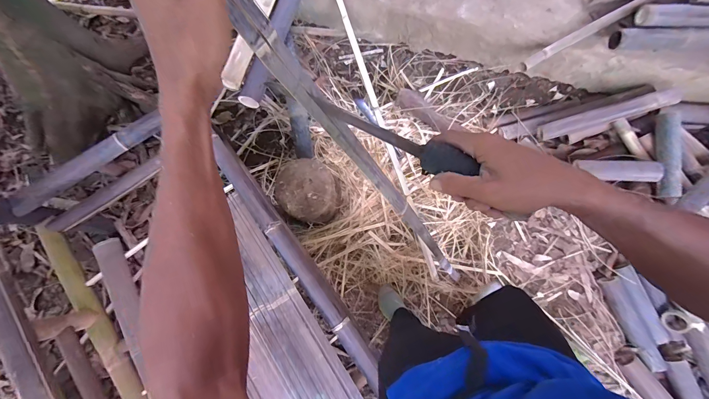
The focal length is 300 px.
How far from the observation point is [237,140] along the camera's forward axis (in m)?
1.445

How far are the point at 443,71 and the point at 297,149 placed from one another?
808 millimetres

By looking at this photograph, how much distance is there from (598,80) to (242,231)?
1615 millimetres

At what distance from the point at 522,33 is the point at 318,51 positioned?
91.4 centimetres

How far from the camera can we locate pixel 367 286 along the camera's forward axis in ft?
4.287

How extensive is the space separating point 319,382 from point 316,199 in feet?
2.071

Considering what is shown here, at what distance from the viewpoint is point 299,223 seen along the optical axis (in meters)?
1.368

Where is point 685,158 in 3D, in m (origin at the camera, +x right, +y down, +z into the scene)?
(1.354, -0.168, 1.234)

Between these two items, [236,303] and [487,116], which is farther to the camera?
[487,116]

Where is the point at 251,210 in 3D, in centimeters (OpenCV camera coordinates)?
(-36.0, 3.7, 105.8)

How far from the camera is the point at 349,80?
1.537 m

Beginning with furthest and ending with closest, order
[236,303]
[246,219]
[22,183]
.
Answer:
[22,183]
[246,219]
[236,303]

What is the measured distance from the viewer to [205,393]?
0.213m

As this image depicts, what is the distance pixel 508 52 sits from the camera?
1.338 meters

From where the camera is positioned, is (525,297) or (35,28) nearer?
(525,297)

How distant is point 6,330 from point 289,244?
72.1cm

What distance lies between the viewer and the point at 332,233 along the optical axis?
1.333 meters

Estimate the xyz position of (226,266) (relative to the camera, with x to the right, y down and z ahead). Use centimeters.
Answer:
(-10.5, 5.5, 24.8)

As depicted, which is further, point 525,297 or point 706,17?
point 706,17

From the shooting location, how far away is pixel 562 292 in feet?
4.126

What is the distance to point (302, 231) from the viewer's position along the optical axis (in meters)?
1.348

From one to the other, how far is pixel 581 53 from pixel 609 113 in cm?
28.3

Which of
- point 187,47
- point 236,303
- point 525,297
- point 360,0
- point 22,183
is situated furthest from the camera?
point 22,183
